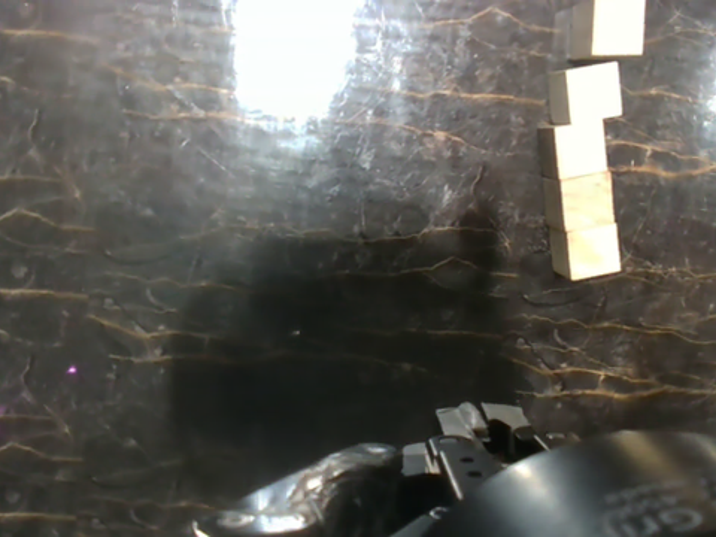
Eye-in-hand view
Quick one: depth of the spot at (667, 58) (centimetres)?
It's about 40.8 centimetres away.

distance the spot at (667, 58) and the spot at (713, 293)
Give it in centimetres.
That's roughly 15.3 centimetres.

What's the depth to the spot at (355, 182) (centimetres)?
Its depth is about 40.6 centimetres.

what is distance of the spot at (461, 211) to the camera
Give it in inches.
Approximately 16.3 inches.

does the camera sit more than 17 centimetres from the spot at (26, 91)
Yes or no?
yes

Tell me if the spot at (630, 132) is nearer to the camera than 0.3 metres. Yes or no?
no

